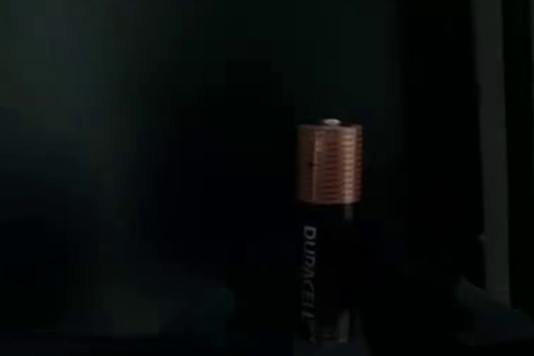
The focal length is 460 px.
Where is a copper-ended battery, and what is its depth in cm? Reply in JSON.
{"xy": [329, 190], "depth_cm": 9.7}
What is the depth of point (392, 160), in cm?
10.4
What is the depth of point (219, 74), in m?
0.097
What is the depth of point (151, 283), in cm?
10.3
